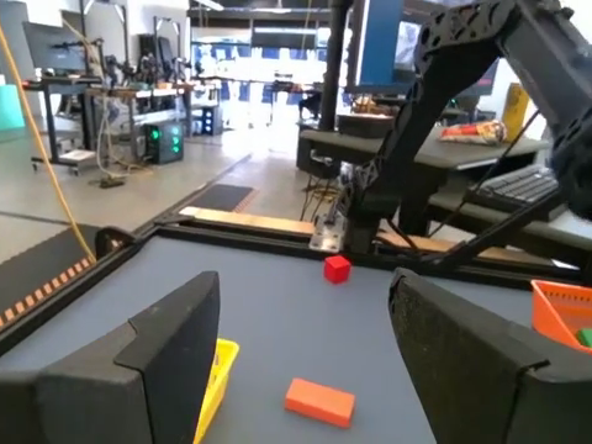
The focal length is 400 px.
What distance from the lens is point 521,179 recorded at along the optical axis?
0.971 meters

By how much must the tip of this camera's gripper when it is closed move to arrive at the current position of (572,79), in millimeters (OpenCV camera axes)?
(200, -124, 196)

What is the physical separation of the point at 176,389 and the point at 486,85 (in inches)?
60.54

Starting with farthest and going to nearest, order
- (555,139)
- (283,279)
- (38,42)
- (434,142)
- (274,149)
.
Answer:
(274,149) → (38,42) → (434,142) → (283,279) → (555,139)

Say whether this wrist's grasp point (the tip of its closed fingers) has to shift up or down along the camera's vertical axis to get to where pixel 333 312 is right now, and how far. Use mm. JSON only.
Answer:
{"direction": "down", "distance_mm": 105}

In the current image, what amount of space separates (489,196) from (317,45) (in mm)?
4376

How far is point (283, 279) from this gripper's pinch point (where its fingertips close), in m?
0.524

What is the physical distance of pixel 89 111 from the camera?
174.49 inches

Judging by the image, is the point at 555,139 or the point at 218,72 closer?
the point at 555,139

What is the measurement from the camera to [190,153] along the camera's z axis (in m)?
5.268

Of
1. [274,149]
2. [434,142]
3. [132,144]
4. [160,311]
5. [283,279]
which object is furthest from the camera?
[274,149]

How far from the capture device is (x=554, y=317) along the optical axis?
1.595 feet

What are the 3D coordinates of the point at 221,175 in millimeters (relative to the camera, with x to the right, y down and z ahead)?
(-817, -501, 4299)

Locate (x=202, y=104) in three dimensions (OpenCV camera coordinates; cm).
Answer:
(-124.1, -156.0, 522.1)

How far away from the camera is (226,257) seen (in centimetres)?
68.2

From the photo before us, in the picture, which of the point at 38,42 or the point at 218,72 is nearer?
the point at 38,42

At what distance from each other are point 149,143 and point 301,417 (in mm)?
4926

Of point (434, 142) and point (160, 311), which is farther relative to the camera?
point (434, 142)

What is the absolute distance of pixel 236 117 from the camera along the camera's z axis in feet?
17.328

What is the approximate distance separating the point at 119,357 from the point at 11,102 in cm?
648.4

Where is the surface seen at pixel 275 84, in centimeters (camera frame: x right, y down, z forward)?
(-25.5, -166.2, 483.4)

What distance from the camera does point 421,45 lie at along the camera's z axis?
0.452 metres

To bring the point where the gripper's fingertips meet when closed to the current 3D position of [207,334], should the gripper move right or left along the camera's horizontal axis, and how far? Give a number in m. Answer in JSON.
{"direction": "left", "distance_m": 0.023}

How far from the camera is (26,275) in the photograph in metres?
2.135

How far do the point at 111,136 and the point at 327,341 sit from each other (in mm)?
4910

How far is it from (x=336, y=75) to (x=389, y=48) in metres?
0.180

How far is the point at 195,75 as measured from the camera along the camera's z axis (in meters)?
5.075
